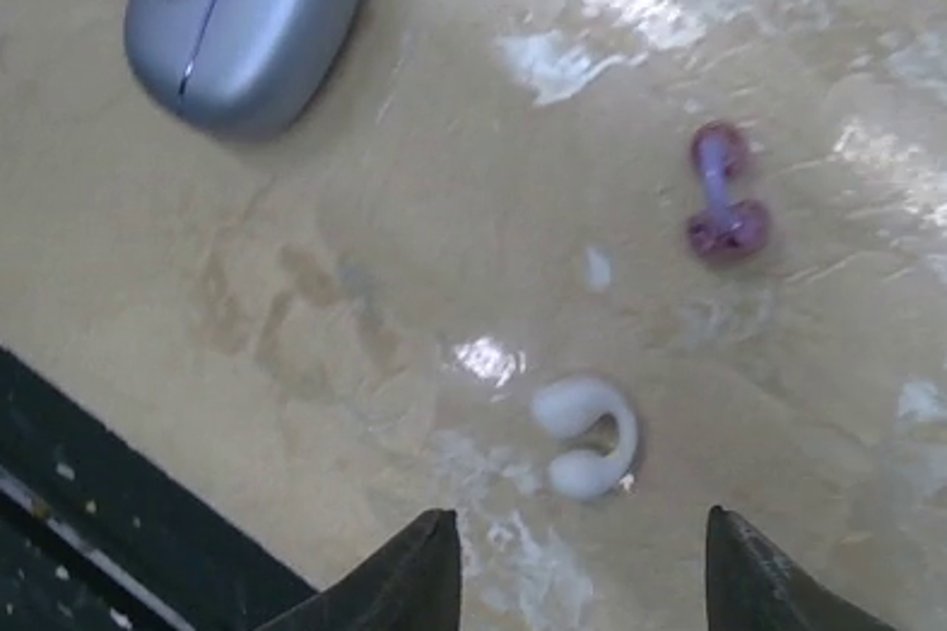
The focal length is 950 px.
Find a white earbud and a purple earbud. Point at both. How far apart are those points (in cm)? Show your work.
White earbud: at (574, 403), depth: about 22.1 cm
Purple earbud: at (728, 232), depth: about 19.3 cm
Offset in the image plane: about 4.7 cm
Depth offset = 22.1 - 19.3 = 2.8 cm
Distance = sqrt(offset in the image plane^2 + depth offset^2) = sqrt(4.7^2 + 2.8^2) = 5.5 cm
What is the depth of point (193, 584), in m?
0.25
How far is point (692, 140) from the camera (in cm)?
21.0
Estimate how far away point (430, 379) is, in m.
0.23
